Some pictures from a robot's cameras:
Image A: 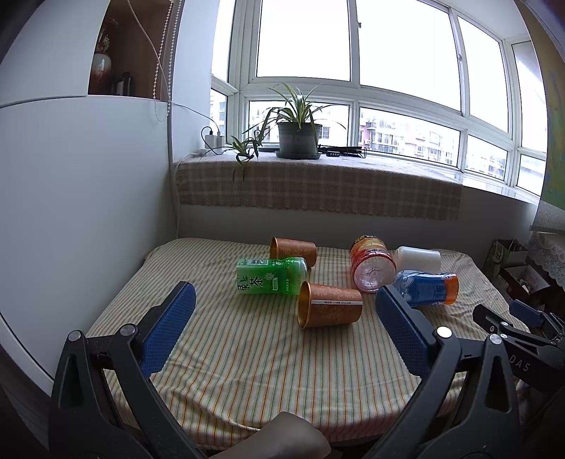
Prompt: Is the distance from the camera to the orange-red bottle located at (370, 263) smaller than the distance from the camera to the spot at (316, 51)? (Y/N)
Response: Y

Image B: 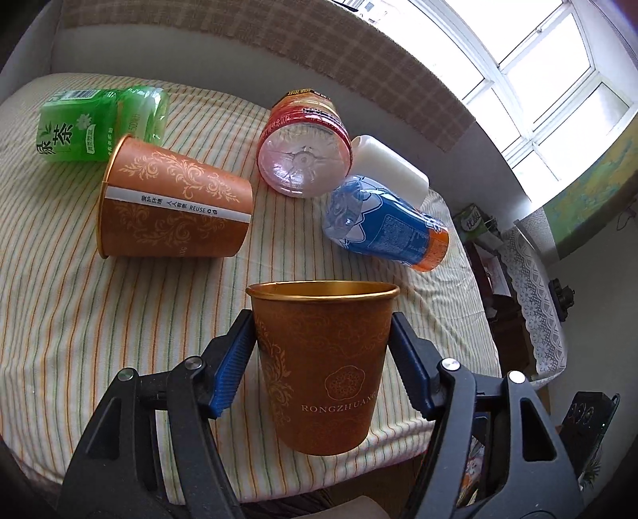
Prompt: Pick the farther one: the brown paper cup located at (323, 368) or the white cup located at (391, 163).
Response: The white cup

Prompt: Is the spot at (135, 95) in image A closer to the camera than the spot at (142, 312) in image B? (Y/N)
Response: N

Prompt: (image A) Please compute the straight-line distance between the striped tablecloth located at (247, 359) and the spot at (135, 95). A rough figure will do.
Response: 0.75 meters

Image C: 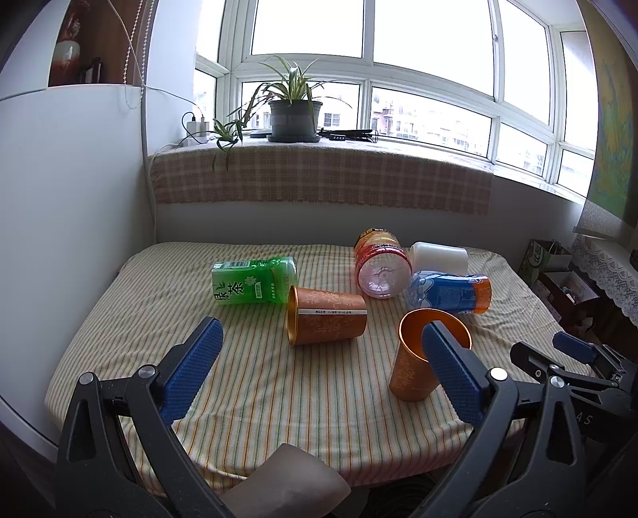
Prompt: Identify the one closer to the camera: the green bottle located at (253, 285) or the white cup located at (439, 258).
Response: The green bottle

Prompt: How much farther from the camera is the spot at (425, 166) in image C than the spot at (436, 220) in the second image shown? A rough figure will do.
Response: 0.30 meters

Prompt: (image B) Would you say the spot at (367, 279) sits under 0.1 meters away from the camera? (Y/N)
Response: N

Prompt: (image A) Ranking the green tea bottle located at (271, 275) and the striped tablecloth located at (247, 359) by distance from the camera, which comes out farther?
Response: The green tea bottle

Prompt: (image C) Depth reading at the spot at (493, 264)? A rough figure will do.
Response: 0.45 meters

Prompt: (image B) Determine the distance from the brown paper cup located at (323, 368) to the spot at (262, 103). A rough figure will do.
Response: 0.44 meters

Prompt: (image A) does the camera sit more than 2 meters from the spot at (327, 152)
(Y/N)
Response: N

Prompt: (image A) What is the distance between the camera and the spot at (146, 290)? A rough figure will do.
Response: 0.34 meters

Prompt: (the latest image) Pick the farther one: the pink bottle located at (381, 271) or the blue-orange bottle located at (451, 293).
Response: The pink bottle

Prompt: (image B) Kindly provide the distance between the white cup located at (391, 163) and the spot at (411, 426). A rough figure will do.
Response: 0.25 meters

